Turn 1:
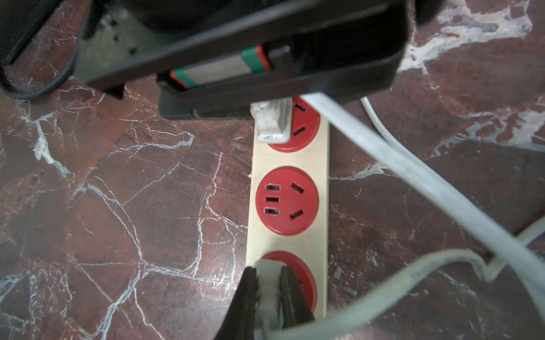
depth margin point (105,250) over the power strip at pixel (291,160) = 5.9 centimetres
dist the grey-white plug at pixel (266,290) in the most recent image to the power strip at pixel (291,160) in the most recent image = 6.5 centimetres
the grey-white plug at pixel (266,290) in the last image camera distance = 8.5 centimetres
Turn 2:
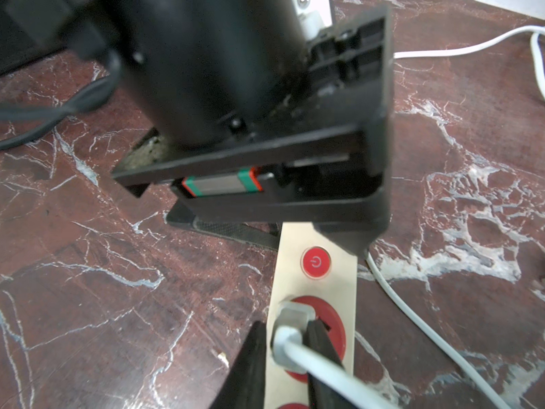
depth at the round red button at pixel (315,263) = 12.1 centimetres
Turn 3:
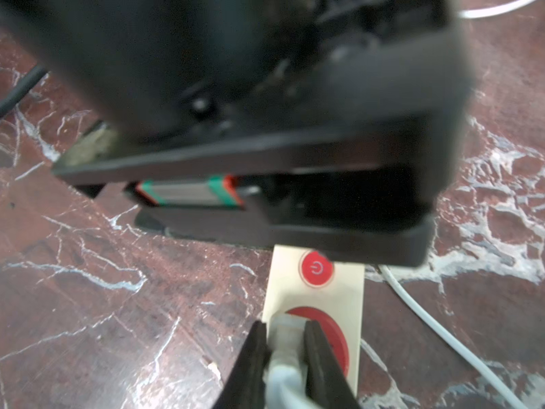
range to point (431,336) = 12.7 centimetres
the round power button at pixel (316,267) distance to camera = 11.7 centimetres
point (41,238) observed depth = 16.4 centimetres
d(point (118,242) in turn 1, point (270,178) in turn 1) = 15.8 centimetres
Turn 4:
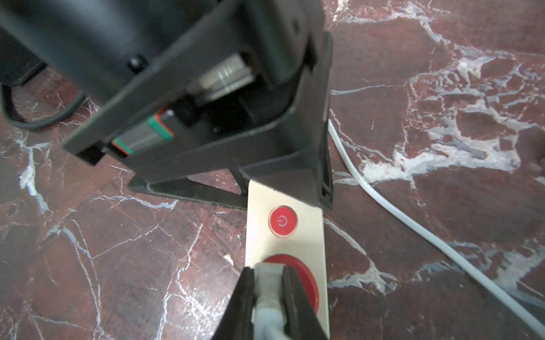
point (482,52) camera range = 14.3 centimetres
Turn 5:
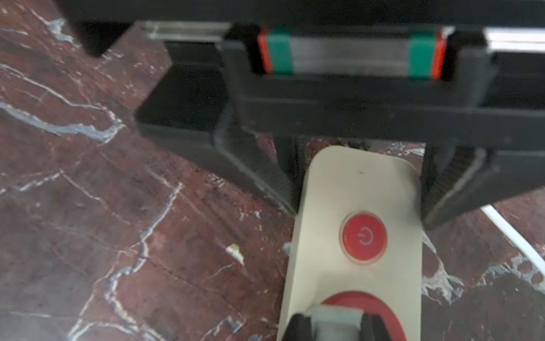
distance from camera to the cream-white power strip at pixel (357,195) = 12.4 centimetres
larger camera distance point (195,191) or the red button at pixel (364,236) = point (195,191)
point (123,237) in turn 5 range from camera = 14.4 centimetres
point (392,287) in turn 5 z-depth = 11.8 centimetres
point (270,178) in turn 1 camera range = 11.4 centimetres
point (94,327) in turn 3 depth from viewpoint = 14.4 centimetres
